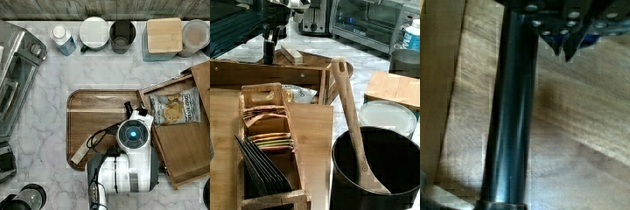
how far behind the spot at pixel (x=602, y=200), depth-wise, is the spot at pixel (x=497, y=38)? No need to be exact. approximately 30 mm
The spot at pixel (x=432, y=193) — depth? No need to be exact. approximately 189 mm
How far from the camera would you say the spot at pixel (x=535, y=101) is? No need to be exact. approximately 205 mm
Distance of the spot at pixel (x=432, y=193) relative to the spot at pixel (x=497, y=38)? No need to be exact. approximately 128 mm
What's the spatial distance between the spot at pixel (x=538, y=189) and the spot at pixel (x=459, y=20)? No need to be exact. approximately 142 mm
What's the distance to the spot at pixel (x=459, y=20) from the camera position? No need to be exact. approximately 213 mm
